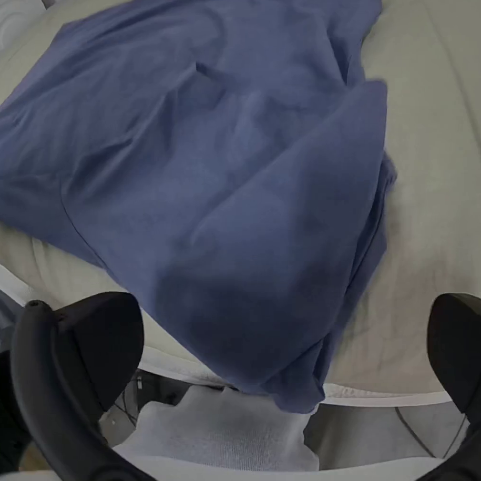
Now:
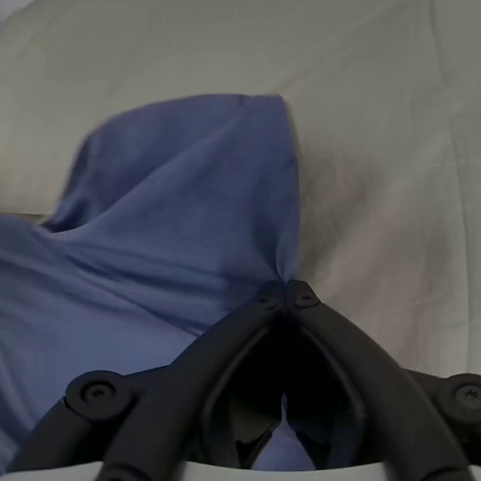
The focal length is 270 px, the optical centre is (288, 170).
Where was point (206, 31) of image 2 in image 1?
out of view
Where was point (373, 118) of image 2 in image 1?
out of view
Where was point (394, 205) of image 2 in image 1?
[394, 10]
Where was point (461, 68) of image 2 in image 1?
out of view
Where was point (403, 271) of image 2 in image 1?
[402, 25]
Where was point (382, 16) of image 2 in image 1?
out of view
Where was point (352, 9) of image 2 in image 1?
out of view
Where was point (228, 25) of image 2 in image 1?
out of view
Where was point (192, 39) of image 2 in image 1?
out of view
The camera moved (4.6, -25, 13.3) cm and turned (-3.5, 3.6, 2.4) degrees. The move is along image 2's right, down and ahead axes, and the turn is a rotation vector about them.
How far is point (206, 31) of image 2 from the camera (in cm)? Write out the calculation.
In image 1: out of view, so can't triangulate
Depth ≈ 26.1 cm
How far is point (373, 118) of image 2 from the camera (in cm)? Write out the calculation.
In image 1: out of view, so can't triangulate
Depth ≈ 18.6 cm
